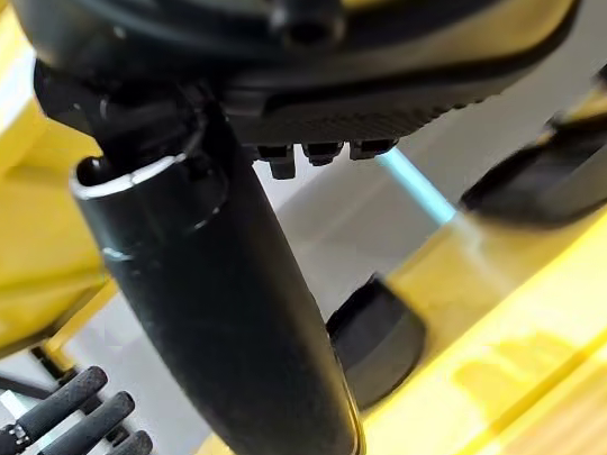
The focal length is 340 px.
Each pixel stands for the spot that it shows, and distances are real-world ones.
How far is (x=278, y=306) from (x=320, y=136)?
0.036 m

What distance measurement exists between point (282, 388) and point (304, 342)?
11 mm

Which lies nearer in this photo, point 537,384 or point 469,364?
point 537,384

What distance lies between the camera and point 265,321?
6.5cm

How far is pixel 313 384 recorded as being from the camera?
7.5cm

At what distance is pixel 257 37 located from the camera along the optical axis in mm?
46

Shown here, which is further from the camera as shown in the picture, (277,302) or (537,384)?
(537,384)

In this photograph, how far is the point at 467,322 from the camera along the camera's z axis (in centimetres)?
31.3

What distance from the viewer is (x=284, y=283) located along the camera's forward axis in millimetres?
67

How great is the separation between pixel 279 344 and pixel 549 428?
20.5 centimetres

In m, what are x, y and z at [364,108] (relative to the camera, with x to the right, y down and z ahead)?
(0.011, -0.021, 0.061)

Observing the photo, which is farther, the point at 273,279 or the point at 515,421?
the point at 515,421

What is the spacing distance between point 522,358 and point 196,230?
25.4cm

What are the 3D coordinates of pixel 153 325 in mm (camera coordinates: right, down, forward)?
(-27, 18, 60)

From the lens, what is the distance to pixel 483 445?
20.1 cm

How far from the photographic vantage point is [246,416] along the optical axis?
0.235 ft

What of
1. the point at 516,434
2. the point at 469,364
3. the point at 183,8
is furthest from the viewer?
the point at 469,364

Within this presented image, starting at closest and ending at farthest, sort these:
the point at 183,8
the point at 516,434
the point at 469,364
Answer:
the point at 183,8 < the point at 516,434 < the point at 469,364

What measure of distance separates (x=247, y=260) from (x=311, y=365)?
0.097 ft

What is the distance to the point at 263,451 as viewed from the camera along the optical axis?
0.078m

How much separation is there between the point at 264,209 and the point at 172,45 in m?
0.031

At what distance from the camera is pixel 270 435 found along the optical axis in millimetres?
75

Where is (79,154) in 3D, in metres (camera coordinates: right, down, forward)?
(-0.197, -0.064, 0.289)
